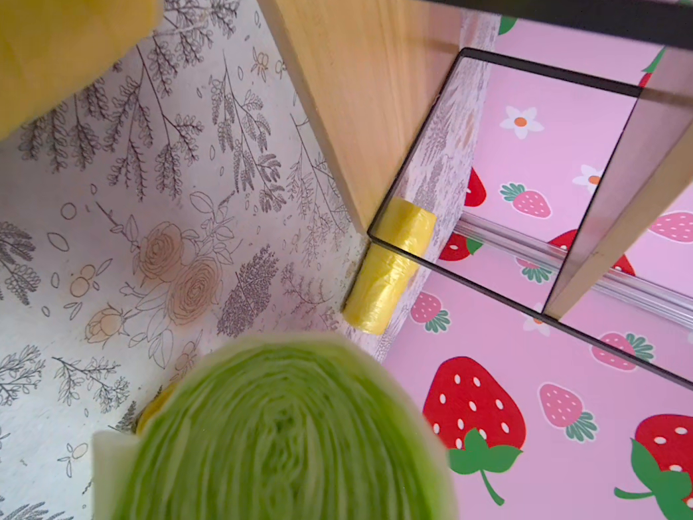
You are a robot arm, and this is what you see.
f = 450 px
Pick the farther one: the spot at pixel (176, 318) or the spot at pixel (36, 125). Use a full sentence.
Of the spot at pixel (176, 318) and the spot at pixel (36, 125), the one with the larger depth is the spot at pixel (176, 318).
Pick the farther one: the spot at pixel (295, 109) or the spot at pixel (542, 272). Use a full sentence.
Of the spot at pixel (295, 109) and the spot at pixel (542, 272), the one with the larger depth is the spot at pixel (542, 272).
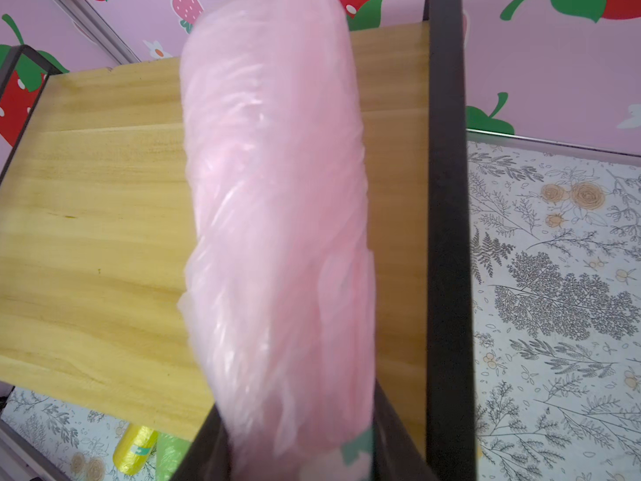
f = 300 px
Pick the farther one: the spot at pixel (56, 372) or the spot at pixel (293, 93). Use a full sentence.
Of the spot at pixel (56, 372) and the spot at pixel (293, 93), the one with the larger depth is the spot at pixel (56, 372).
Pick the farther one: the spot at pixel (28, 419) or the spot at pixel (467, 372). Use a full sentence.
Of the spot at pixel (28, 419) and the spot at pixel (467, 372), the one with the larger depth is the spot at pixel (28, 419).
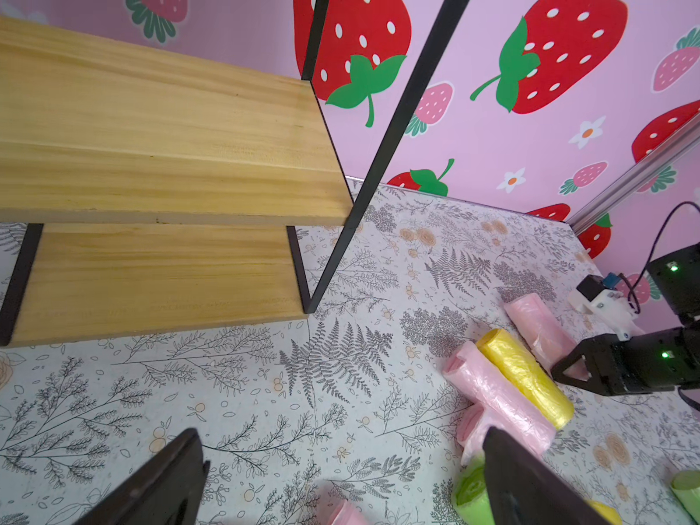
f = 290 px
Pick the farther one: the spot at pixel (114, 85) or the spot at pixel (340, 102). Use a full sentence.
Of the spot at pixel (114, 85) and the spot at pixel (340, 102), the one with the larger depth is the spot at pixel (340, 102).
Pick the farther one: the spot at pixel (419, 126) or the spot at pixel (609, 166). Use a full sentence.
Of the spot at pixel (419, 126) and the spot at pixel (609, 166), the one with the larger depth is the spot at pixel (609, 166).
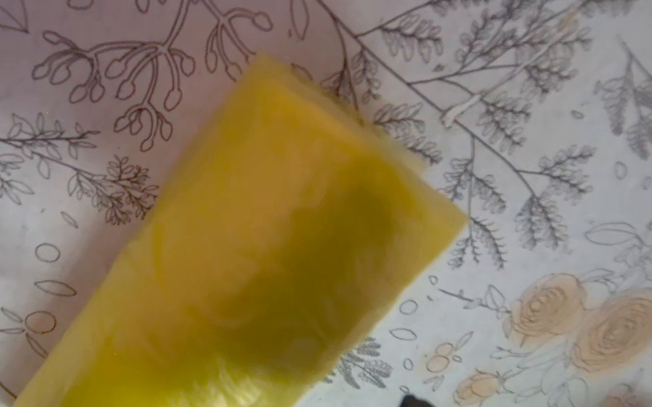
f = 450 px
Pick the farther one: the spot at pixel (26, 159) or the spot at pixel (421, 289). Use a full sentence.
Of the spot at pixel (26, 159) and the spot at pixel (421, 289), the one with the larger depth is the spot at pixel (421, 289).
